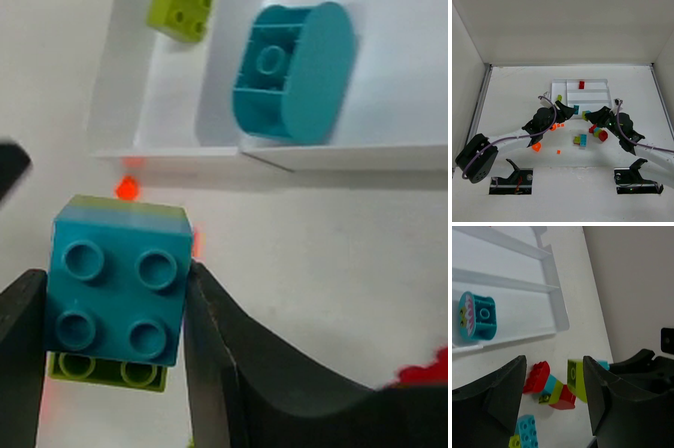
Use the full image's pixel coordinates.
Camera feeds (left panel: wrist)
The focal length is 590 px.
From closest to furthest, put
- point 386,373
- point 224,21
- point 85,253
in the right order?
point 85,253 < point 386,373 < point 224,21

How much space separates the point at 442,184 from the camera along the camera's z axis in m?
0.250

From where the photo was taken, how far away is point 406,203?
25.9 cm

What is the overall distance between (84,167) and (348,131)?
0.221 metres

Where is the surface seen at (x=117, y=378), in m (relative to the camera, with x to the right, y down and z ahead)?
(-0.026, 0.038, 0.144)

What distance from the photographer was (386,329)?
10.08 inches

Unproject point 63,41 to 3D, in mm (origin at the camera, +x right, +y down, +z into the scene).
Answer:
(-138, -158, 490)

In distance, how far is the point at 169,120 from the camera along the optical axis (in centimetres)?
37.0

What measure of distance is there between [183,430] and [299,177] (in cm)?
14.8

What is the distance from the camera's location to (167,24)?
342mm

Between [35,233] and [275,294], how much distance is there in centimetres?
24.4

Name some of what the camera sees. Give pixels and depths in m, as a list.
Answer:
- teal brick (120, 266): 0.130 m

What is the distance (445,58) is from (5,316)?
0.717 feet

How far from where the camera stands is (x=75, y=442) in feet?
1.249

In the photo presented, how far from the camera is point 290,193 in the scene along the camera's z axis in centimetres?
30.0

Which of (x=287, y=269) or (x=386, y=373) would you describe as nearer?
(x=386, y=373)

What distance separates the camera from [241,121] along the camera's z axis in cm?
28.0
